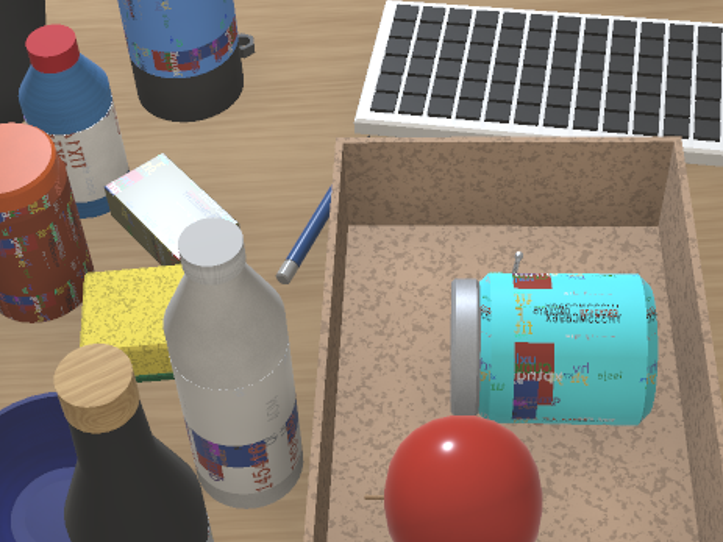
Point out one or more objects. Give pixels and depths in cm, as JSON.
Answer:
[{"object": "jar", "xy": [553, 349], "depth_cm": 71.0}, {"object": "box", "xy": [160, 206], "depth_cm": 85.3}, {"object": "bottle", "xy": [233, 370], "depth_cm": 64.8}]

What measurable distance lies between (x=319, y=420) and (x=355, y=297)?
0.158 m

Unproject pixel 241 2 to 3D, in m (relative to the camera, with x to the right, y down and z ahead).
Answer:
(-0.090, -0.201, 1.029)

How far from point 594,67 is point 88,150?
1.128 feet

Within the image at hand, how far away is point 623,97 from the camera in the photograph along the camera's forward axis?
918mm

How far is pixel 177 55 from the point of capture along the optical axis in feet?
2.952

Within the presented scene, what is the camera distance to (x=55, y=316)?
824 millimetres

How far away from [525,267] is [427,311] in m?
0.069

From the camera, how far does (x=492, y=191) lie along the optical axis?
84.3 centimetres

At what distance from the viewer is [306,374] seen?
0.799 metres

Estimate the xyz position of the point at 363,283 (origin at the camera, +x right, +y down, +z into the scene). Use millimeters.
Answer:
(1, 8, 839)

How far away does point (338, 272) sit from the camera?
78.6 cm

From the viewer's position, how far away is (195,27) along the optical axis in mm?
887

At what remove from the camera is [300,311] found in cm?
83.0
